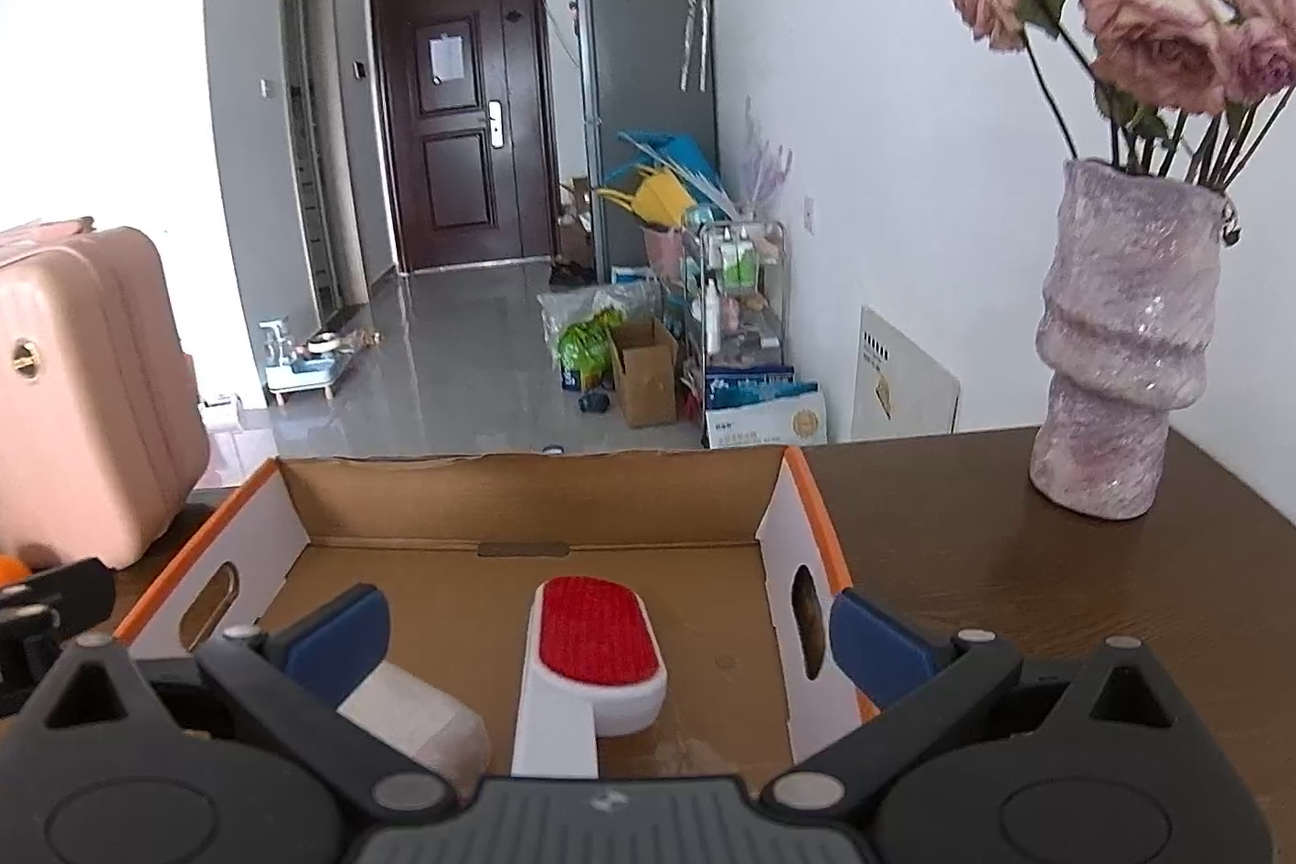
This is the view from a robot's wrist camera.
Query: The cardboard box at x=642, y=355 and the flower vase at x=1130, y=289: distance (feet)? Number only.
Result: 6.0
Query: Edge to edge, how wide is the cardboard box at x=642, y=355 (feet)? Number only.
Result: 0.7
Query: which one is more distant the flower vase or the cardboard box at x=642, y=355
Result: cardboard box
